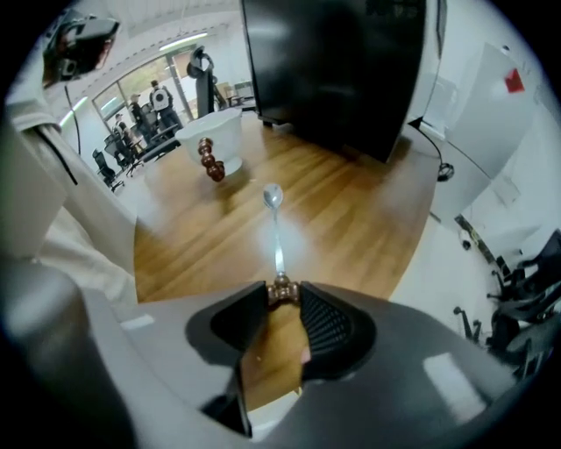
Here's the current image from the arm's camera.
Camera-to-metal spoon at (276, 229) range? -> It's roughly 5.7 in from the lens.
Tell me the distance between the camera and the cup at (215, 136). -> That's 5.5 in.
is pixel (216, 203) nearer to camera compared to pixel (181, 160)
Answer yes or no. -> yes
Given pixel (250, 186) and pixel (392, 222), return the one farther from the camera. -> Pixel (250, 186) is farther.
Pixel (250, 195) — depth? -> Pixel (250, 195) sits about 7.0 in away.
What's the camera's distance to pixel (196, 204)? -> Roughly 7.0 in.
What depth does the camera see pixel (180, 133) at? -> That's 6.0 in.
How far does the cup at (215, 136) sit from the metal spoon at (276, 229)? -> I'd say 5.6 in.
